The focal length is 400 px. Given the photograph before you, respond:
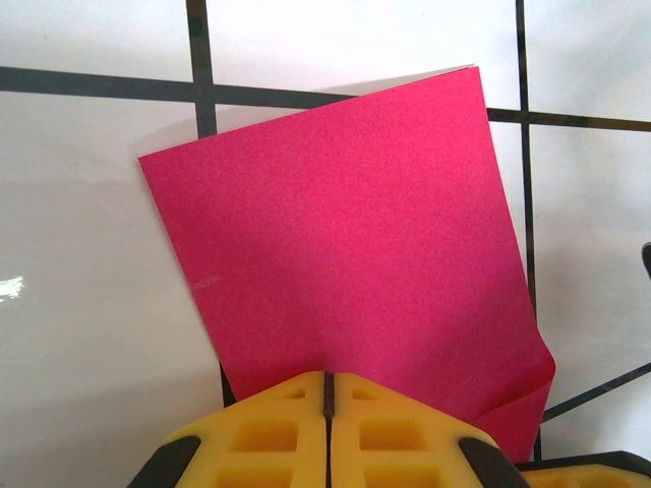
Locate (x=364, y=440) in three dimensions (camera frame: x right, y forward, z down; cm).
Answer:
(0.7, 7.0, 3.4)

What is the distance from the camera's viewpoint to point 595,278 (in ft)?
0.486

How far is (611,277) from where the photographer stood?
0.502ft

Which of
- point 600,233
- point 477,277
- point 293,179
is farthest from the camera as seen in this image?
point 600,233

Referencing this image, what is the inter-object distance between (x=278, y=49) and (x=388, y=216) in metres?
0.047

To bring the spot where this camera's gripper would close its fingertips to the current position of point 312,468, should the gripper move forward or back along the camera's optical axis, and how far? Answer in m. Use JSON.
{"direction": "back", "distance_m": 0.037}

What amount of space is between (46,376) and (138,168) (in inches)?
1.61

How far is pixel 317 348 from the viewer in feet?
0.312

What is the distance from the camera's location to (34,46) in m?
0.068

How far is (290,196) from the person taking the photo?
0.091m

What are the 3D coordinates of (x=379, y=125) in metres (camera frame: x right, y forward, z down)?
(0.014, 0.101, -0.030)

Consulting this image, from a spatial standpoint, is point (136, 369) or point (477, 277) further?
point (477, 277)

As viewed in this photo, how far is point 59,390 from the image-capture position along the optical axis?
0.071 meters

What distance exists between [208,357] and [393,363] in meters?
0.048

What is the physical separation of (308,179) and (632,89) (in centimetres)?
14.7

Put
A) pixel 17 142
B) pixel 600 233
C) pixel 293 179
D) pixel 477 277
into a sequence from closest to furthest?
pixel 17 142
pixel 293 179
pixel 477 277
pixel 600 233

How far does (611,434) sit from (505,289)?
0.089m

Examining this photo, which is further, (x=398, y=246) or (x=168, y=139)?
(x=398, y=246)

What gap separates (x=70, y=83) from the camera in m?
0.071

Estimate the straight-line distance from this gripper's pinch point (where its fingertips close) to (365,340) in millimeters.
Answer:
16

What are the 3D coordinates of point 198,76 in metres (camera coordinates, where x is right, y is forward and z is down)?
(-0.025, 0.081, -0.034)

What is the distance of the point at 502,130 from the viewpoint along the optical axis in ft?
0.402

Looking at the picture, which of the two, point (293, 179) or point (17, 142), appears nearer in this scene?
point (17, 142)

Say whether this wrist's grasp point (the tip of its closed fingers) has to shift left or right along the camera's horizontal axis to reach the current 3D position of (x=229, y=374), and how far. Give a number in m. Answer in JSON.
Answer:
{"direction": "left", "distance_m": 0.021}

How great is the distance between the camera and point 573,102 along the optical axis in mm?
139

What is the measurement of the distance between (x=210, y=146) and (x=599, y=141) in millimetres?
142

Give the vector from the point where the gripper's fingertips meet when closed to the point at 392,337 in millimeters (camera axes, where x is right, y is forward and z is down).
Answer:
(16, 11, -11)
